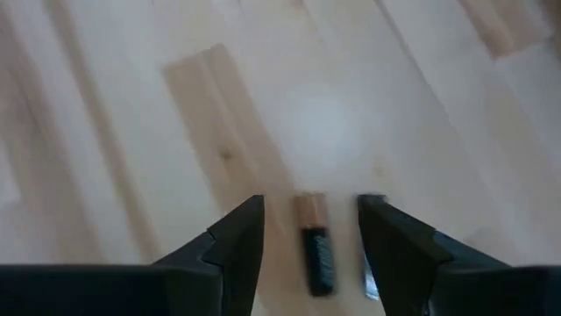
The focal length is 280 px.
Relative to the gripper's fingertips, the battery @ (316,250) is positioned 0.2 inches right, 1.2 inches down and 0.6 inches forward.
